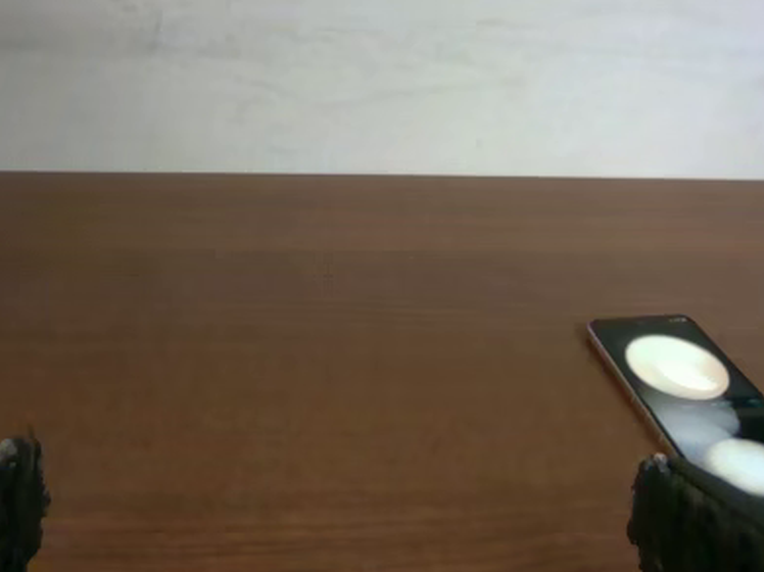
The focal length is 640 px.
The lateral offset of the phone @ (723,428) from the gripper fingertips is 19.8 centimetres right.
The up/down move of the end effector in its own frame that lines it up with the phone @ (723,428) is 15.6 centimetres down.
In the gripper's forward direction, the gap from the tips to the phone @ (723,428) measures 19.2 centimetres.
